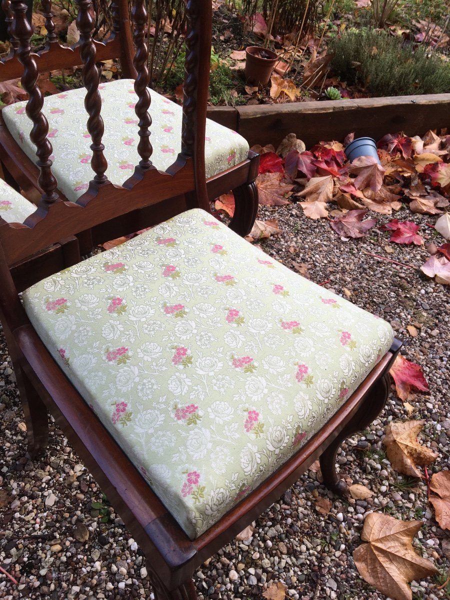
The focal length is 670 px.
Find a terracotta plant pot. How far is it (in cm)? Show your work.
Location: (259, 65)
Endpoints: (258, 84), (260, 46)
Apparent size = √((260 − 258)² + (84 − 46)²) = 38 px
Physical size ≈ 11.4 cm
Distance from the camera = focal length × physical size / apparent size = 670 × 11.4 / 38 = 201.0 cm
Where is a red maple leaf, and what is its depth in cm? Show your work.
Location: (407, 377)
Endpoints: (396, 357), (422, 391)
Apparent size = √((422 − 396)² + (391 − 357)²) = 43 px
Physical size ≈ 8.7 cm
Distance from the camera = focal length × physical size / apparent size = 670 × 8.7 / 43 = 135.6 cm
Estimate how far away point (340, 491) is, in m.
1.174
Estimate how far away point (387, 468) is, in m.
1.231
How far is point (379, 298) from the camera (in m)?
1.553
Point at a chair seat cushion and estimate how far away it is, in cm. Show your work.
Location: (203, 359)
Endpoints: (23, 293), (338, 407)
Apparent size = √((338 − 23)² + (407 − 293)²) = 335 px
Physical size ≈ 45.0 cm
Distance from the camera = focal length × physical size / apparent size = 670 × 45.0 / 335 = 90.0 cm
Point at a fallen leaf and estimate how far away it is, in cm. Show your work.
Location: (407, 447)
Endpoints: (396, 421), (419, 476)
Apparent size = √((419 − 396)² + (476 − 421)²) = 60 px
Physical size ≈ 11.0 cm
Distance from the camera = focal length × physical size / apparent size = 670 × 11.0 / 60 = 122.8 cm
